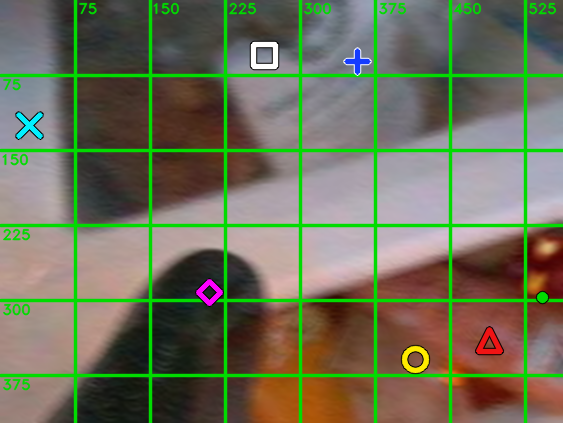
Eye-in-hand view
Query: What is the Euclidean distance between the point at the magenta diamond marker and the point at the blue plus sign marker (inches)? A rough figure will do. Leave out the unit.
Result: 8
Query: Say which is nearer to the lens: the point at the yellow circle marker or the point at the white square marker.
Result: point at the white square marker
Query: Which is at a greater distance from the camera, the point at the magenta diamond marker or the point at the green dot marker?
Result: point at the green dot marker
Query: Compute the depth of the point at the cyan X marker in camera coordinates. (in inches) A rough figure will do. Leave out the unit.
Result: 9
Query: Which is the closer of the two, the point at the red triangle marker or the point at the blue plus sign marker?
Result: point at the blue plus sign marker
